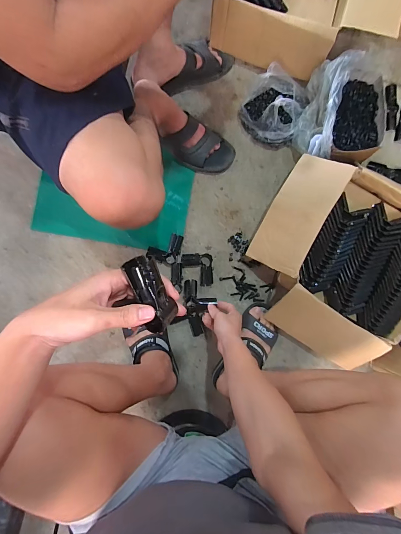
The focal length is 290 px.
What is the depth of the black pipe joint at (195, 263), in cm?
75.5
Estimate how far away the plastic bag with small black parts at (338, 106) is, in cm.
75.8
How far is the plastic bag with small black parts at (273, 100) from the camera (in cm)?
75.0
